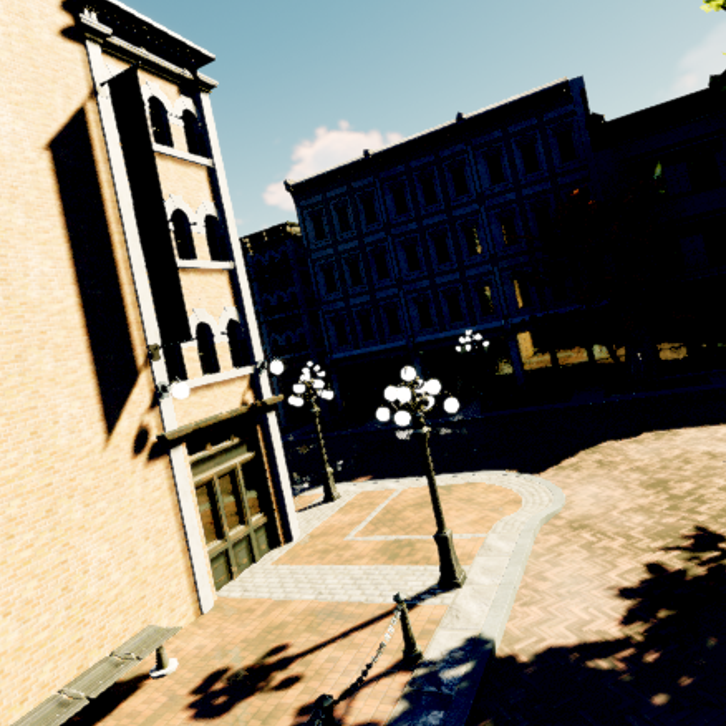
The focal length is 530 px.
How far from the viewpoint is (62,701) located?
23.9ft

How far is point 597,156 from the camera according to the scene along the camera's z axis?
72.2 ft

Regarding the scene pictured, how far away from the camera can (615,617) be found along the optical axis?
7.57 meters

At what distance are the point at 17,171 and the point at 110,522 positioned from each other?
19.0 feet

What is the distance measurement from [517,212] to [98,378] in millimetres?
20747

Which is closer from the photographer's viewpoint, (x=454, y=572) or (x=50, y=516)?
(x=50, y=516)

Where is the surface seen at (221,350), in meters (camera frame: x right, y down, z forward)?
(-3.14, -0.32, 11.82)

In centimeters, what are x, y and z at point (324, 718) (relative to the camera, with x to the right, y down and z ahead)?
(-39, 353, 560)

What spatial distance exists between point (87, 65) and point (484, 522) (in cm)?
1199

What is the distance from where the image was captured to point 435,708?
6.42 metres

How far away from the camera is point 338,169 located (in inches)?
1075

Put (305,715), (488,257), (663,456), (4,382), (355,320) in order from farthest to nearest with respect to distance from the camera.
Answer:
(355,320), (488,257), (663,456), (4,382), (305,715)

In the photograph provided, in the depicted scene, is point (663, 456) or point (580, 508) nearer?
point (580, 508)

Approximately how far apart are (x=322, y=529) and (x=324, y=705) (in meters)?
7.72

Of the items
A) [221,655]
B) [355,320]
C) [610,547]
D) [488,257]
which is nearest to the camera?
[221,655]

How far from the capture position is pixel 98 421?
8869mm

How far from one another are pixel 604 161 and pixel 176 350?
64.8ft

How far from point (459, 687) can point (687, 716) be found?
7.80ft

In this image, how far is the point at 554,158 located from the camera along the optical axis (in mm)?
23379

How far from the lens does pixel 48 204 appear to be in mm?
8581

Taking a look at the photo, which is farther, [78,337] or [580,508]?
[580,508]

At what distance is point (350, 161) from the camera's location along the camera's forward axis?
27169mm

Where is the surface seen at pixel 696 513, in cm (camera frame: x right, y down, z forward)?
(624, 275, 1008)
